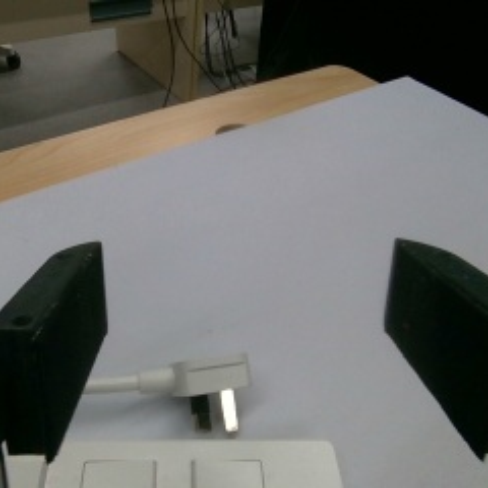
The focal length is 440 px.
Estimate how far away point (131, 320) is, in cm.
25.8
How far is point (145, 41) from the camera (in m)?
1.77
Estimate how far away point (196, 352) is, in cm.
24.6
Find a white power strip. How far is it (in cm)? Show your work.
Position in the image: (167, 462)
Edges: (51, 464), (336, 464)
Span in pixels = 336 - 51 = 285 px
Physical span: about 11.8 cm
Distance from the camera = focal length * physical span / span in pixels = 440 * 11.8 / 285 = 18.2 cm
